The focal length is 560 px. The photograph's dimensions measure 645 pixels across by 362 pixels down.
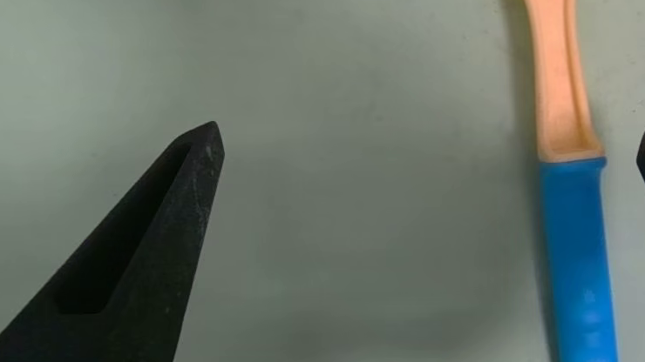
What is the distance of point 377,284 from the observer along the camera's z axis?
0.501ft

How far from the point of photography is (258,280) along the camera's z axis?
0.518 feet

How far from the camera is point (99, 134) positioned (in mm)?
162

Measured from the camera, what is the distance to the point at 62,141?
0.164 metres

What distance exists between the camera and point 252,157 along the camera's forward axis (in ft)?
0.511

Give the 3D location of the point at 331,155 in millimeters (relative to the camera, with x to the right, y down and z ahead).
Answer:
(3, -7, 152)

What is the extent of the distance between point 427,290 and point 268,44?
79mm

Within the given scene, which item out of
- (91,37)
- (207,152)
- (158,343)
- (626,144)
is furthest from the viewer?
(91,37)

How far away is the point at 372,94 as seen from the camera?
0.490 feet

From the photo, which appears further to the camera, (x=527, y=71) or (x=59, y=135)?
(x=59, y=135)

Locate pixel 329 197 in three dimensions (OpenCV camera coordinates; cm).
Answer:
(0.3, 0.4, 15.3)

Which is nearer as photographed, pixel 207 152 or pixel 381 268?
pixel 207 152

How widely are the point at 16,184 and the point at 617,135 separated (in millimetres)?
166

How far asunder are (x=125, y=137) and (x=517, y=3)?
0.112m

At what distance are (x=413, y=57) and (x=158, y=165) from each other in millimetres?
74

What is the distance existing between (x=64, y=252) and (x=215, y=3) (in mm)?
82

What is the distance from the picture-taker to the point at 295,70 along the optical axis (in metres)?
0.152

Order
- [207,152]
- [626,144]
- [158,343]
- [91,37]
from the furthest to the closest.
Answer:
[91,37], [626,144], [207,152], [158,343]

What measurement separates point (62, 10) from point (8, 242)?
67 millimetres

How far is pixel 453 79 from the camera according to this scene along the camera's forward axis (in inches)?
5.74

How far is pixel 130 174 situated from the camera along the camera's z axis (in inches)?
6.36

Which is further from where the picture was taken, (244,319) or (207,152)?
(244,319)

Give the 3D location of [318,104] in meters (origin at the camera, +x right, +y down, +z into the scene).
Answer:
(-0.001, -0.021, 0.152)
